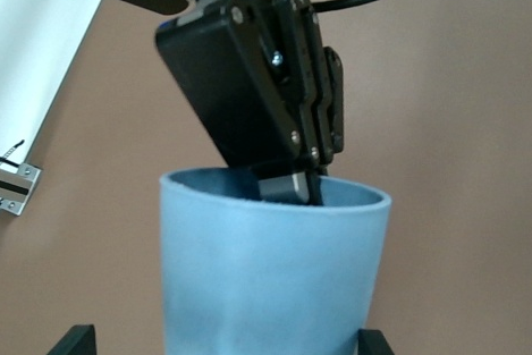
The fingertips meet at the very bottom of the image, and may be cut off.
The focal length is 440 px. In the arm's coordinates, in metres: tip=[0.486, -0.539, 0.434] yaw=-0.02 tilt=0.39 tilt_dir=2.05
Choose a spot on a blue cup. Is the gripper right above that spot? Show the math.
Blue cup: at (268, 319)
Where the gripper would land: (225, 353)
Offset right in the image ~ 0.021 m
Offset up in the image ~ 0.013 m
Image right, in the arm's axes = (cos(yaw), sin(yaw)) = (cos(-0.02), sin(-0.02)) = (1.000, -0.020)
Image up, in the arm's axes = (-sin(yaw), cos(yaw)) = (0.020, 1.000)
Move = offset right * image right + offset up * image up = 0.021 * (1.000, -0.020) + 0.013 * (0.020, 1.000) = (0.021, 0.013) m
Goal = tip + move = (0.486, -0.539) + (0.021, 0.013) = (0.507, -0.526) m
Distance to move = sqrt(0.021**2 + 0.013**2) = 0.025 m
Lined up (within 0.02 m)? 0.025 >= 0.02, so no
